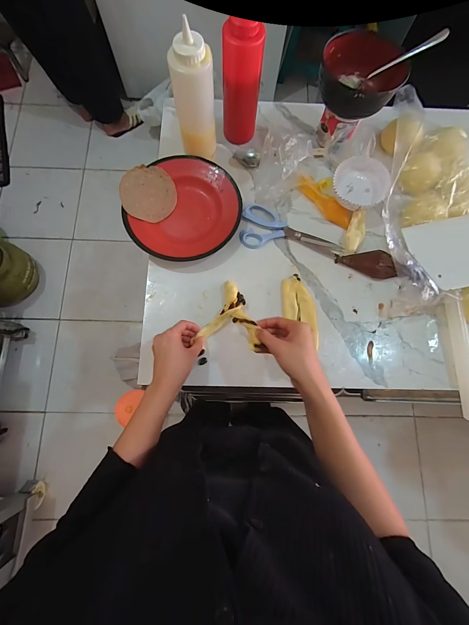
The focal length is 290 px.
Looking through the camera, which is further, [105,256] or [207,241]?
[105,256]

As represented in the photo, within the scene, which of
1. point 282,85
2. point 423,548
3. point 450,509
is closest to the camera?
point 423,548

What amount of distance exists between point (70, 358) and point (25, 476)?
19.47 inches

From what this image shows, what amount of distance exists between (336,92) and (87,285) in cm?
125.0

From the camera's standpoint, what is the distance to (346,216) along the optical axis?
54.7 centimetres

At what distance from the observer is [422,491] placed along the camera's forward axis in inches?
48.45

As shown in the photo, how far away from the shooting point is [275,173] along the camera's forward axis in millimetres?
528

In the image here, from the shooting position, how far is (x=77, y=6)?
3.543 ft

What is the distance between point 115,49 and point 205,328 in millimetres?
1724

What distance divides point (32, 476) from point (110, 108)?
174.3 centimetres

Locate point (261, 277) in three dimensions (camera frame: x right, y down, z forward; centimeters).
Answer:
(5.0, -6.5, 53.2)

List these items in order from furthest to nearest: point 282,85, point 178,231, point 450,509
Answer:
1. point 282,85
2. point 450,509
3. point 178,231

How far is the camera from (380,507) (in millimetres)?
326

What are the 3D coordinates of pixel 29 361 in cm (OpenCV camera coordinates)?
(-92.1, 22.1, 129.6)

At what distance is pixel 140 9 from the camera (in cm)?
138.4

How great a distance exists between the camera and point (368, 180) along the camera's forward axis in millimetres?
545

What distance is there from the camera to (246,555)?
18.4cm

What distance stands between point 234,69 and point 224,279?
0.34 m

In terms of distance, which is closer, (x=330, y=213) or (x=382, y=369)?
(x=382, y=369)

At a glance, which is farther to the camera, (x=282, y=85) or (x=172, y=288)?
(x=282, y=85)

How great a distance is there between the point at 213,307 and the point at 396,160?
43.3 cm

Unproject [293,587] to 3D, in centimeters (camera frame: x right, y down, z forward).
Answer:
(3.7, 17.2, 17.9)

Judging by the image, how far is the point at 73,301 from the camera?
4.470 ft
